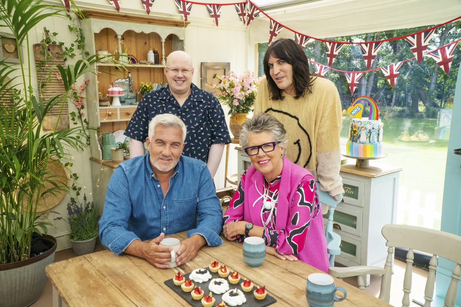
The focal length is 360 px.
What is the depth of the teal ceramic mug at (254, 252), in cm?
135.5
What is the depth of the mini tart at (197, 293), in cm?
117.1
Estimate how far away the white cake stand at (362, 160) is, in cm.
299.2
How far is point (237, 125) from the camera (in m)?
3.61
